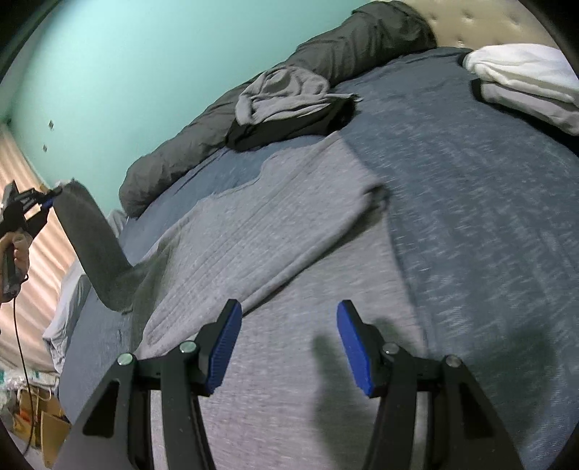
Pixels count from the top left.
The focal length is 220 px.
The distance from the camera to the blue bedspread at (470, 203) is 15.2 cm.
Of the spot at pixel (390, 239) and the grey knit sweater at (275, 231), nearest the camera position is the spot at pixel (390, 239).
Between the spot at pixel (442, 122) and the spot at pixel (161, 180), the one more in the foreground is the spot at pixel (442, 122).
Measured from the camera, the spot at pixel (167, 312) is 30.5 cm away.
The z-distance from the camera to the spot at pixel (346, 231) is 20.8 cm.
The spot at pixel (395, 286) appears at a camera distance of 15.3 cm.
The 3D distance between the grey knit sweater at (275, 231) and the blue bedspread at (470, 203) comes to 22.7 cm.
